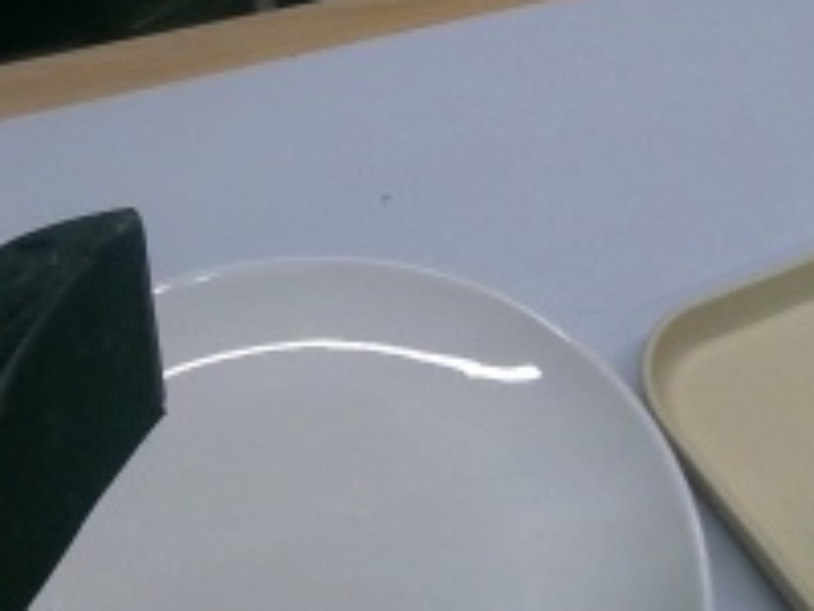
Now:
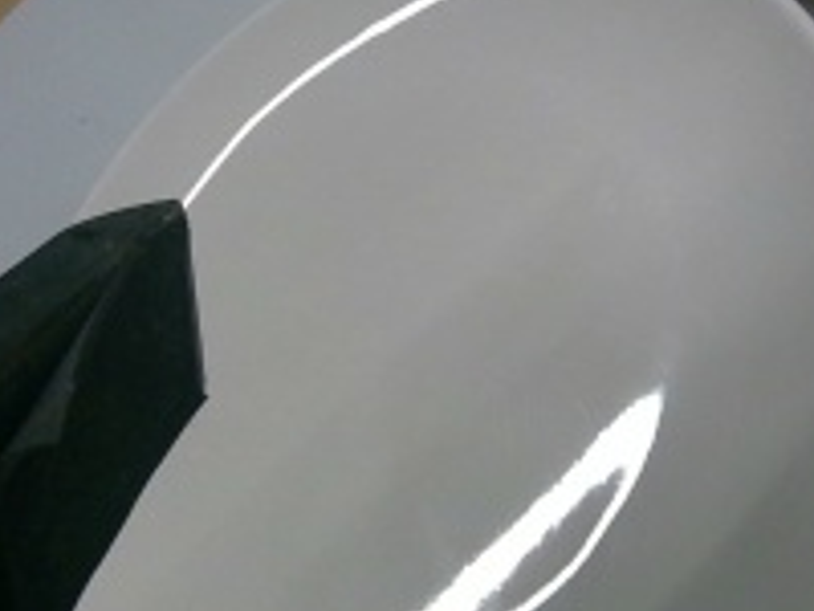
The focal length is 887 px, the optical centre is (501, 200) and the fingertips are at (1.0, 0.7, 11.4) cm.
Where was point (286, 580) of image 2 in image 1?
out of view
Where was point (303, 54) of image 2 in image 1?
[273, 328]
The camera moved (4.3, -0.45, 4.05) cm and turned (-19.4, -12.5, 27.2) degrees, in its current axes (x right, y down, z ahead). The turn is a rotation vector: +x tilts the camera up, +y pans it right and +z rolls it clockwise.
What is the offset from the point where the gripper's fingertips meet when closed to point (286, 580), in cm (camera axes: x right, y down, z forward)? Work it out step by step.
Same point in image 1: out of view, so can't triangulate
Estimated depth ~ 16.5 cm
Right of the camera = (x - centre x) * depth / focal length = (286 - 501) * 16.5 / 887 = -4.0 cm
Down from the camera = (y - centre y) * depth / focal length = (580 - 200) * 16.5 / 887 = 7.1 cm
From the fingertips = (right, down, depth) - fingertips = (-4.0, 7.1, 16.5) - (1.0, 0.7, 11.4) = (-5.0, 6.4, 5.1) cm
If I closed now, would that point be between the fingertips? no
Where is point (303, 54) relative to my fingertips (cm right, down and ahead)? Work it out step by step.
Same point in image 1: (273, 328)
Lens distortion: small
Without the rotation = (273, 328) rotated by (19.4, 12.5, -27.2) degrees = (478, 78)
Parallax in x = 478 - 303 = 175 px
Pixels from centre = 478 - 501 = -23 px
Depth = (focal length * move right - pixels from centre * move ahead) / parallax = (887 * 4.3 - (-23) * 4.05) / 175 = (3814.1 - (-93.15)) / 175 = 3907.25 / 175 = 22.3 cm
Right of the camera = (x - centre x) * depth / focal length = (303 - 501) * 22.3 / 887 = -5.0 cm
Down from the camera = (y - centre y) * depth / focal length = (54 - 200) * 22.3 / 887 = -3.7 cm
From the fingertips = (right, down, depth) - fingertips = (-5.0, -3.7, 22.3) - (1.0, 0.7, 11.4) = (-6.0, -4.4, 10.9) cm
If I closed now, would that point be between the fingertips? no
